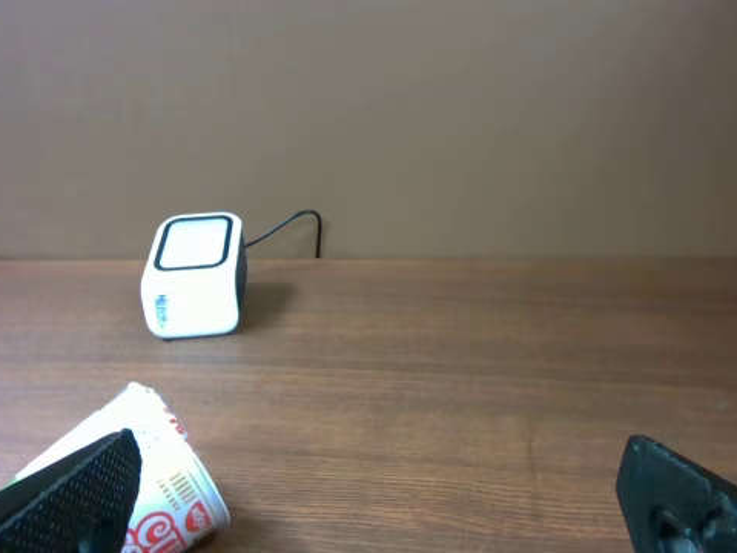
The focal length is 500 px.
Question: Please determine whether pixel column 622, row 400 is closer to the camera than pixel column 112, row 489. Reply YES or NO.
Answer: NO

Question: which is deeper pixel column 86, row 461 or pixel column 435, row 460
Answer in a sentence.
Answer: I think pixel column 435, row 460.

Question: Identify whichever of pixel column 516, row 251 and pixel column 736, row 449 lies farther from the camera. Tell me briefly.
Answer: pixel column 516, row 251

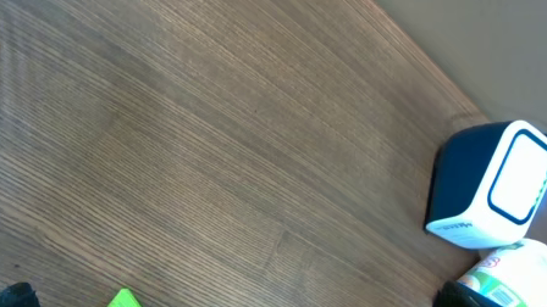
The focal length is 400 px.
Question: Please determine whether pixel column 78, row 109 is closer to the camera than pixel column 431, row 286. Reply YES or NO.
Answer: YES

Question: which is deeper pixel column 75, row 42 or pixel column 498, row 295
Answer in a sentence.
Answer: I think pixel column 498, row 295.

Question: Identify whichever of pixel column 259, row 207 and pixel column 443, row 185 lies farther from the camera. Tell me briefly.
Answer: pixel column 443, row 185

